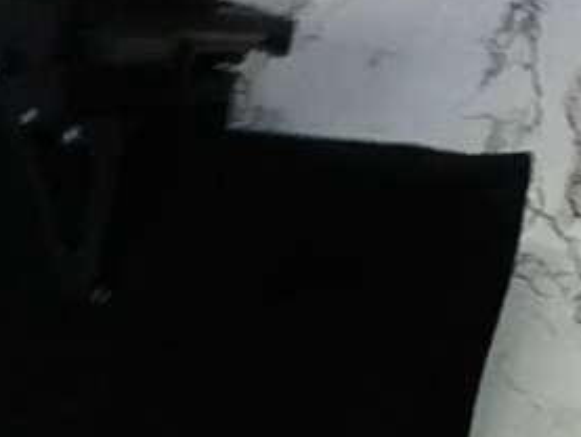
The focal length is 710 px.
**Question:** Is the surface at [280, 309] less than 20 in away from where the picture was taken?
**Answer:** Yes

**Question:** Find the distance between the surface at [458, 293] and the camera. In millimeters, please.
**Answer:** Roughly 236 mm

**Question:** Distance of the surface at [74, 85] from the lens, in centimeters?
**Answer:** Roughly 16.9 cm

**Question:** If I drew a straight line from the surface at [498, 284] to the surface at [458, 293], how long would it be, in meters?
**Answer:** Roughly 0.014 m

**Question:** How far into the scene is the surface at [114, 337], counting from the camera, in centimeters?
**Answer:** Roughly 26.4 cm

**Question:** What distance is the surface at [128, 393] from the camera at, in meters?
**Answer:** Roughly 0.250 m

